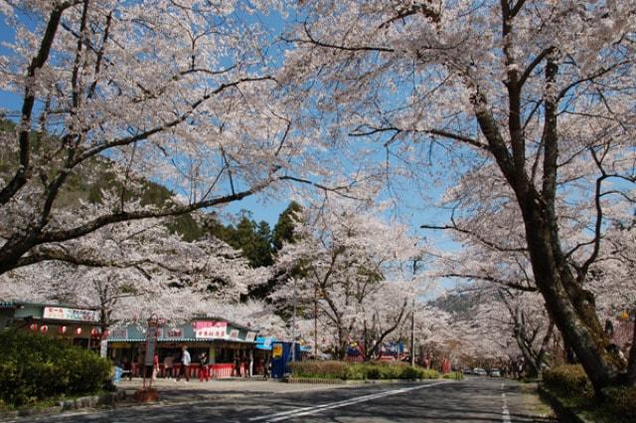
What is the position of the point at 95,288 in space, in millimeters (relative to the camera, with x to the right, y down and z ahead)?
(-8858, 3052, 19969)

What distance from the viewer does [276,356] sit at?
2786cm

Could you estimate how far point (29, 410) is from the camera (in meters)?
9.45

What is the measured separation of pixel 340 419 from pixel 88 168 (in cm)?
893

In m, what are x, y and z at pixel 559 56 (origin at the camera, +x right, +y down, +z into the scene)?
(3.53, -2.26, 7.30)

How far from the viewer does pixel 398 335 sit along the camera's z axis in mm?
45281

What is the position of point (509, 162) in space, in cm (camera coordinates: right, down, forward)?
(304, -77, 795)

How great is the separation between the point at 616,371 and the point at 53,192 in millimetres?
10312

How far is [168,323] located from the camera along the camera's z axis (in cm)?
2559

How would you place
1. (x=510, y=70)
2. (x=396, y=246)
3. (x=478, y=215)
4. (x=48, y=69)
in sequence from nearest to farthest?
(x=510, y=70) < (x=48, y=69) < (x=478, y=215) < (x=396, y=246)

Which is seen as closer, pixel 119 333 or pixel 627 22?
pixel 627 22

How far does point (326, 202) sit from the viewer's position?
471 inches

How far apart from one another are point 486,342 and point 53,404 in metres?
64.9

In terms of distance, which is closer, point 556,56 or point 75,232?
point 556,56

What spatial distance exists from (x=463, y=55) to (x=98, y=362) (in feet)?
36.2

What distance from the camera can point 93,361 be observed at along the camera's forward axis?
12312 mm

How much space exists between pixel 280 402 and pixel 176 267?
4.27 metres

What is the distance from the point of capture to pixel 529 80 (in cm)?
869

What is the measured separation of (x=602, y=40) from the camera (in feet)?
20.1

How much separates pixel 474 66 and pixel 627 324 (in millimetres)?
24750

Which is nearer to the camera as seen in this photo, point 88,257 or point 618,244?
point 88,257

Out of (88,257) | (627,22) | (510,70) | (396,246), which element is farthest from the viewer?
(396,246)

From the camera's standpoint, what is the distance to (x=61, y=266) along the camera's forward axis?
17.0 meters
